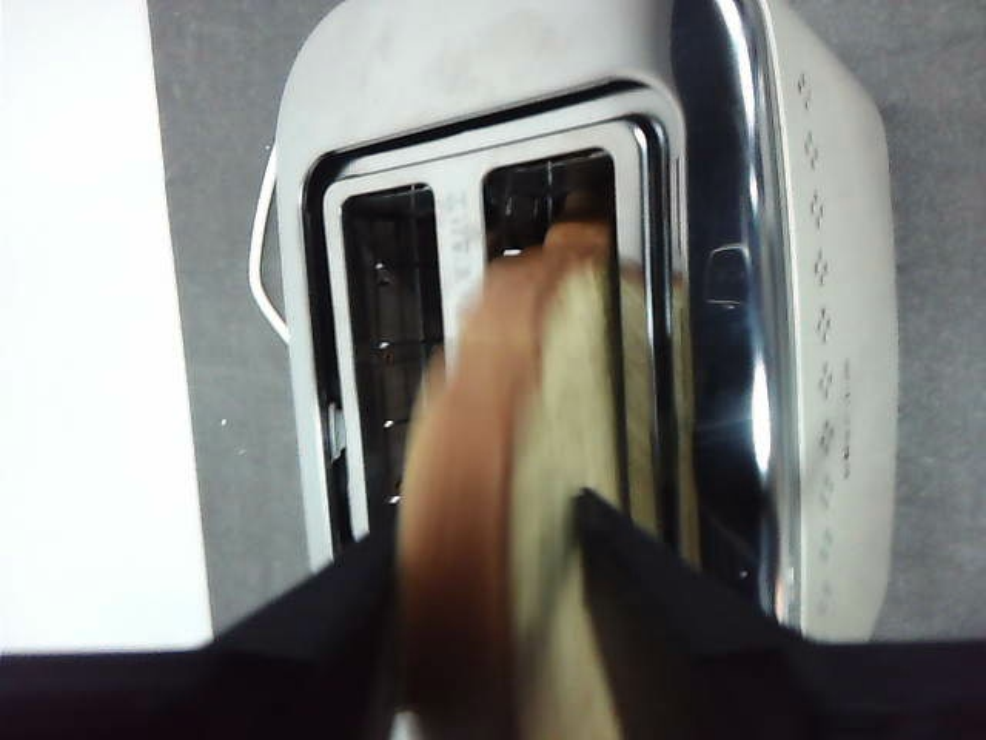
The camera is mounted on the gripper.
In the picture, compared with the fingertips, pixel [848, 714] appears lower.
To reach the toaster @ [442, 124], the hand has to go left.
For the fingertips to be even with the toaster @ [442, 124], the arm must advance 8.4 cm.
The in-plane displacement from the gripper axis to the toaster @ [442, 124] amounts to 1.7 cm left and 6.7 cm up.
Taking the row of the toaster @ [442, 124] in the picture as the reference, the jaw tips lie below it.
